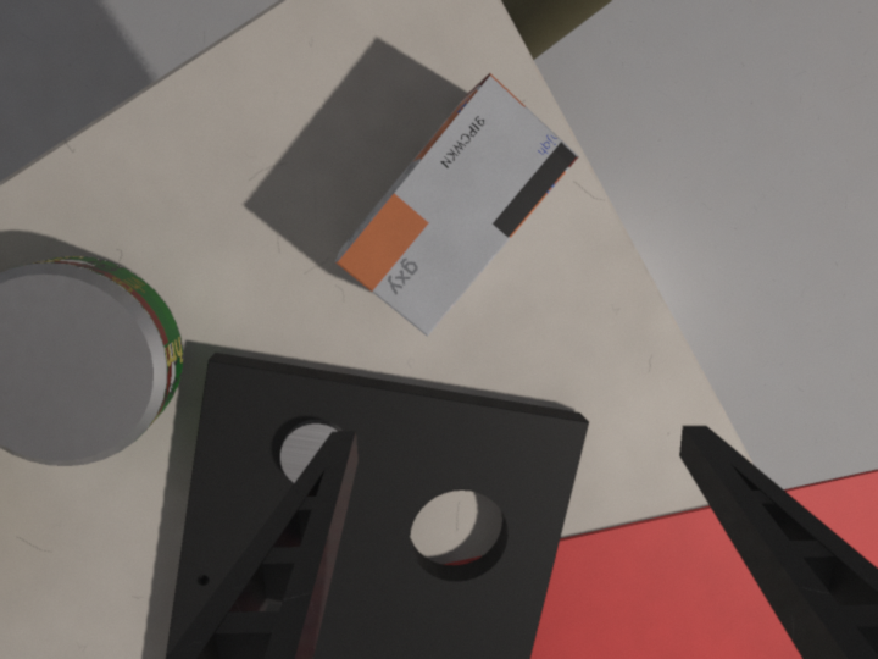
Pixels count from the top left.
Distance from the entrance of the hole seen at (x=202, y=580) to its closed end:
0.4 cm
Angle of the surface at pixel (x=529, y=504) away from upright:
90 degrees
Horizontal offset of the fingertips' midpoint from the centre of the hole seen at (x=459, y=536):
12.6 cm
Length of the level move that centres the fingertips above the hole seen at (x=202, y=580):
17.2 cm
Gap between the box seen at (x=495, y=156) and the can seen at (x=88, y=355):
7.9 cm
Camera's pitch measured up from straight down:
13 degrees
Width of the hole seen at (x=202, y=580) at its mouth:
0.6 cm
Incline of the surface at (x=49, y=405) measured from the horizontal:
0 degrees
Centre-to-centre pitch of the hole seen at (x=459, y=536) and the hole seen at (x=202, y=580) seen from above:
12.0 cm
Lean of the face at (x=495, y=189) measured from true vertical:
90 degrees
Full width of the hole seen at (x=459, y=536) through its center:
4.7 cm
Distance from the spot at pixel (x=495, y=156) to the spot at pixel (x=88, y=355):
17.9 cm
